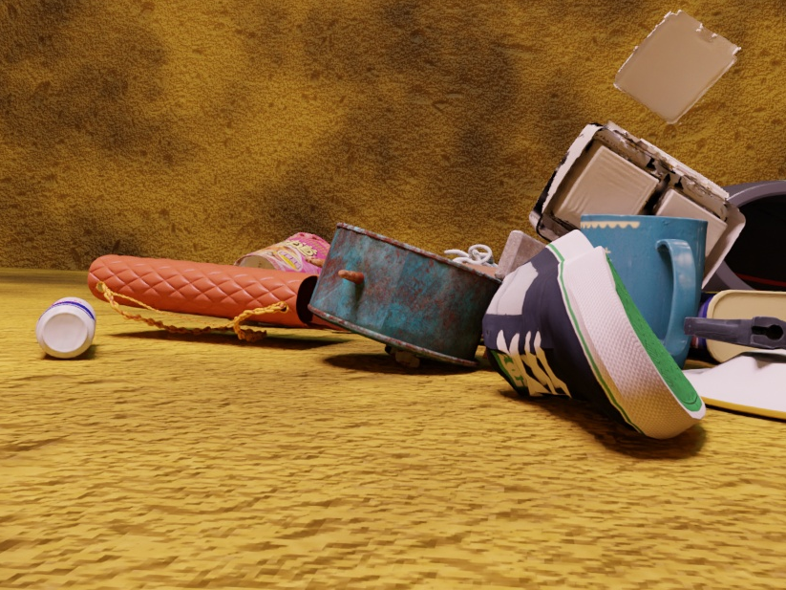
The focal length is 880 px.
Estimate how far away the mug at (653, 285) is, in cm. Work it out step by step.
Endpoints: (680, 217), (680, 367)
Real span ~ 9.9 cm
Apparent span = 367 - 217 = 150 px
Distance from the camera = focal length * real span / apparent span = 880 * 9.9 / 150 = 58.1 cm
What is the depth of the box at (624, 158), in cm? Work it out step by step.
Endpoints: (684, 11), (545, 239)
Real span ~ 20.8 cm
Apparent span = sqrt((684 - 545)**2 + (239 - 11)**2) = 267 px
Distance from the camera = focal length * real span / apparent span = 880 * 20.8 / 267 = 68.6 cm
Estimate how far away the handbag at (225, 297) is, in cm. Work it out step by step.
Endpoints: (89, 269), (335, 329)
Real span ~ 19.9 cm
Apparent span = sqrt((335 - 89)**2 + (329 - 269)**2) = 253 px
Distance from the camera = focal length * real span / apparent span = 880 * 19.9 / 253 = 69.2 cm
